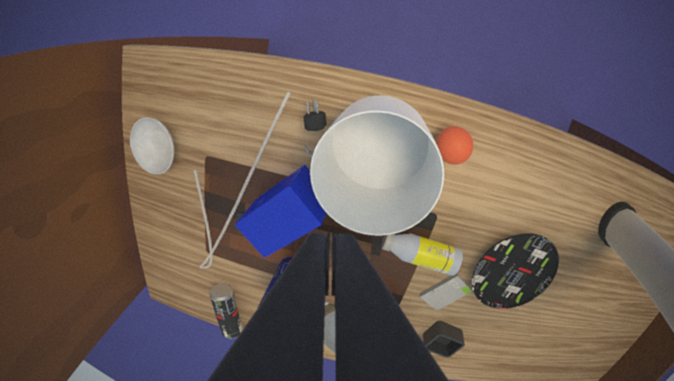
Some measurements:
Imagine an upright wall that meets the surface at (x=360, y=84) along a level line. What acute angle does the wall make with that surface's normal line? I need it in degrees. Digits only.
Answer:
0
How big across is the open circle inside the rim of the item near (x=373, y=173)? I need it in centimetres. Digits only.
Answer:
14.4
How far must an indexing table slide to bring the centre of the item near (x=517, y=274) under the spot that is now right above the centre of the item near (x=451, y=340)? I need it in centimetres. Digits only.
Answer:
21.0
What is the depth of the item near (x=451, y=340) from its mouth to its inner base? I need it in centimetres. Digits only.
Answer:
3.3
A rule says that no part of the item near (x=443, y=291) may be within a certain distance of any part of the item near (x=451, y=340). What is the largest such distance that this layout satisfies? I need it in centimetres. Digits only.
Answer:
3.1
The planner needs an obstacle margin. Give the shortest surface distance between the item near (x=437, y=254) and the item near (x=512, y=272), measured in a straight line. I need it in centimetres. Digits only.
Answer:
4.2
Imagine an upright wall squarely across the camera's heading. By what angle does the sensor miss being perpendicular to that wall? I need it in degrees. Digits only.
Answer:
26
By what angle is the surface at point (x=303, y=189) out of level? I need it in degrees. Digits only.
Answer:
90
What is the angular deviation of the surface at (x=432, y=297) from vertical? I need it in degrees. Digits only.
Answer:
80
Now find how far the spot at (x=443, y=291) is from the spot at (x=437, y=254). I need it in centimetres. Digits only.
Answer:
11.9
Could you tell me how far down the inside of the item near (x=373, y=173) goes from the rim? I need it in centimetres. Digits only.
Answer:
12.8
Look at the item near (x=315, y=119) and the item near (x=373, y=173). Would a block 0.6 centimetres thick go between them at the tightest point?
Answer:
Yes.
